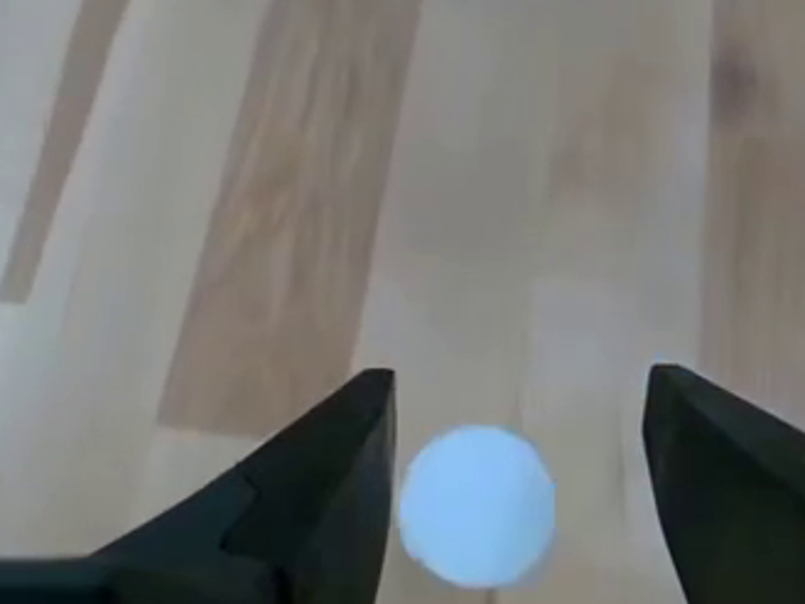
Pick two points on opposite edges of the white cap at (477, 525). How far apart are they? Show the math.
Actual span ≈ 2.6 cm
Endpoints: (477, 425), (477, 588)
Span in the image = 588 - 425 = 163 px
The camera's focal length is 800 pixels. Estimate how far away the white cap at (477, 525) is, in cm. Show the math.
Distance = focal length * actual span / span in the image = 800 * 2.6 / 163 = 12.8 cm
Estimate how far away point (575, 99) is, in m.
0.230
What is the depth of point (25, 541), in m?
0.192
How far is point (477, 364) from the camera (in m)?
0.204
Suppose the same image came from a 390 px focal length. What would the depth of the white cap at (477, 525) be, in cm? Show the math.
Distance = focal length * actual span / span in the image = 390 * 2.6 / 163 = 6.2 cm
